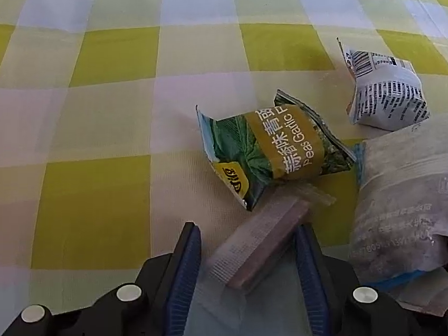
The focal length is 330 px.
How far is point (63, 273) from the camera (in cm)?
11.4
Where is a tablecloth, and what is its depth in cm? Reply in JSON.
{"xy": [88, 65], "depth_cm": 18.5}
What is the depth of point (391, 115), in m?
0.164
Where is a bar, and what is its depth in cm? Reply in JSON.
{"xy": [266, 242], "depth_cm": 12.3}
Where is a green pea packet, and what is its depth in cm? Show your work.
Position in the image: (274, 152)
Endpoints: (212, 165), (322, 120)
Size in the image = √((322 - 212)² + (165 - 120)²) = 119 px
Real size ≈ 5.3 cm
Distance = focal length · real size / size in the image = 330 · 5.3 / 119 = 14.7 cm
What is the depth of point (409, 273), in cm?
9.3
